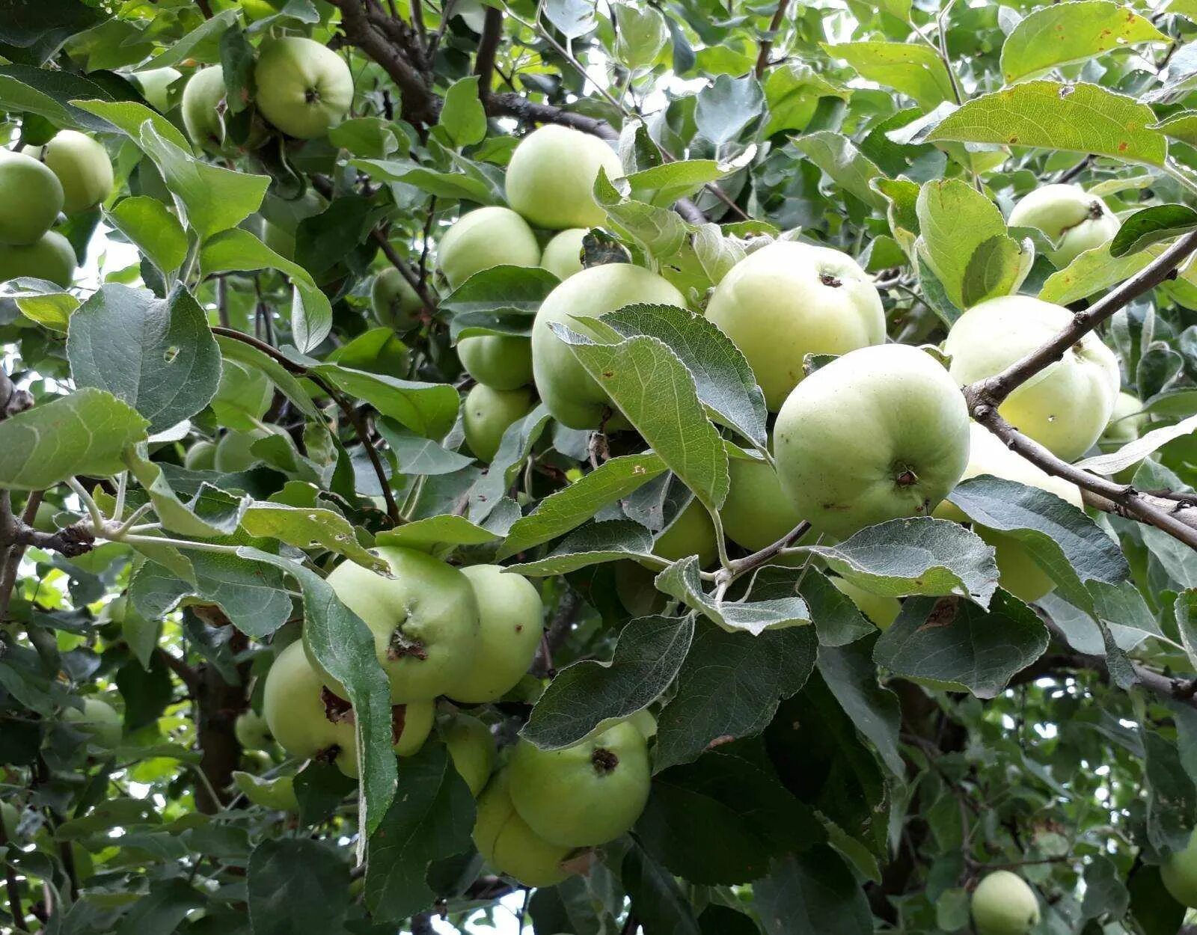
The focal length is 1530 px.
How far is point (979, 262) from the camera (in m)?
0.643
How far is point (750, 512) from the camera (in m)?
0.640
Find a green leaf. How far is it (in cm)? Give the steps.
Position in the image: (357, 680)
Opposite edges: (297, 563), (390, 802)
Size in the image = √((390 - 297)² + (802 - 563)²) = 256 px
Actual size ≈ 8.8 cm
Depth = focal length · actual size / size in the image = 1530 · 8.8 / 256 = 52.6 cm
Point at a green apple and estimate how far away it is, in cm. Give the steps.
Position in the image: (871, 440)
Opposite edges: (788, 494), (955, 382)
Size in the image = √((955 - 788)² + (494 - 382)²) = 201 px
Actual size ≈ 7.1 cm
Depth = focal length · actual size / size in the image = 1530 · 7.1 / 201 = 54.0 cm
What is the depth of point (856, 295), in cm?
64.0
